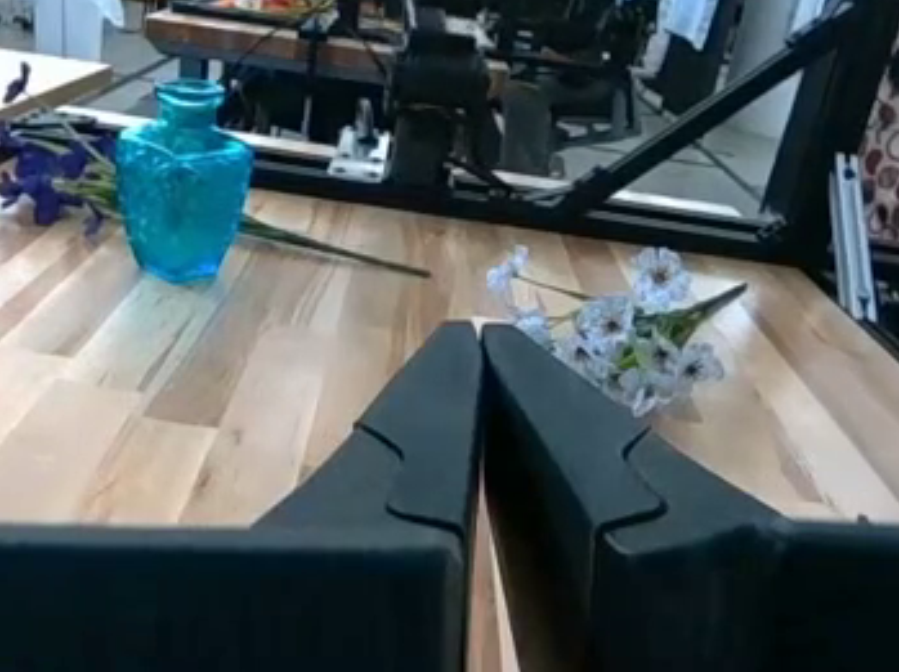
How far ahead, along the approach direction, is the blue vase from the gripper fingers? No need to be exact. Approx. 0.39 m.
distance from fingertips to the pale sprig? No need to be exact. Approx. 0.36 m.
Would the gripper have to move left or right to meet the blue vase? Left.
